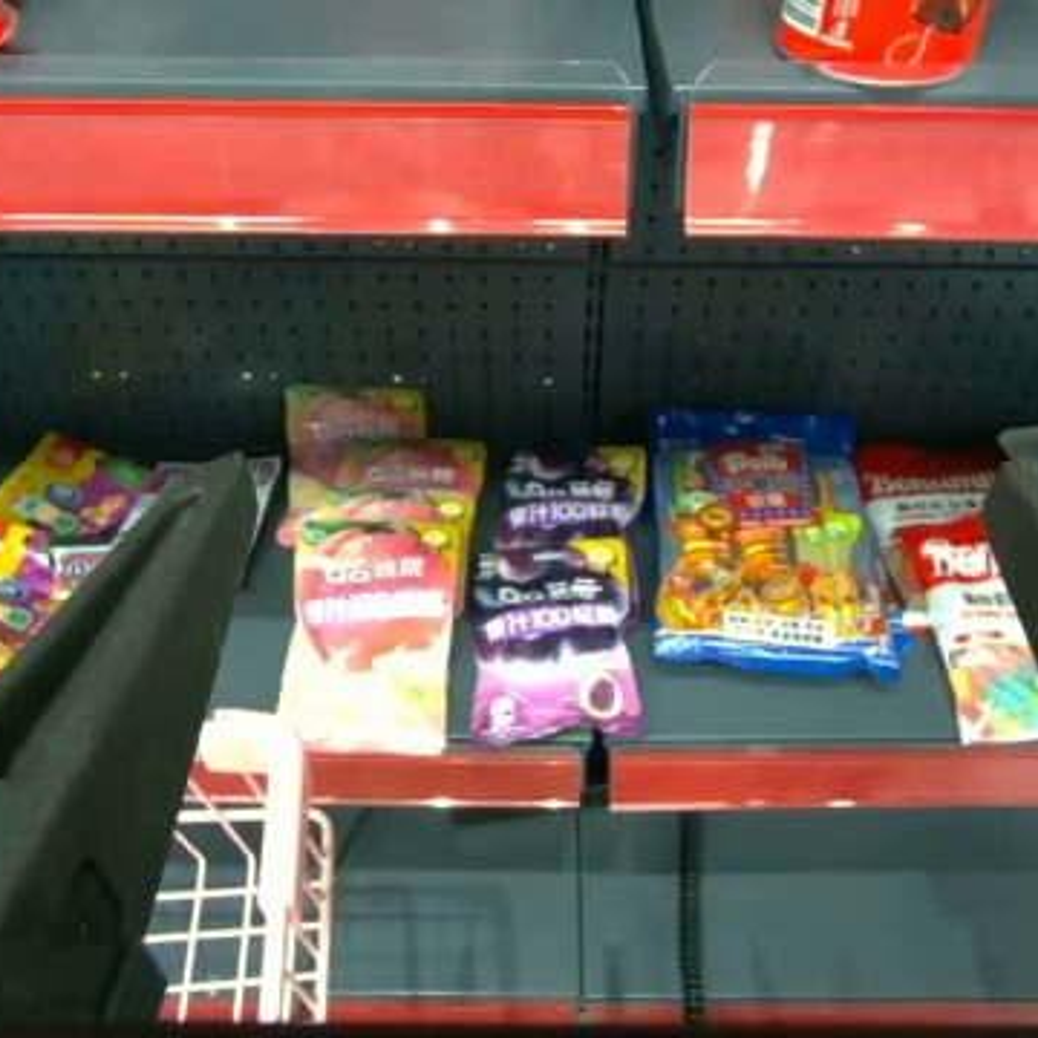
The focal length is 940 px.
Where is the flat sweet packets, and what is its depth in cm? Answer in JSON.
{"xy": [557, 589], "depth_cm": 65.8}
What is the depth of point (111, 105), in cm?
29.0
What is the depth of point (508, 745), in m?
0.589
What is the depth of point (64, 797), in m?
0.075
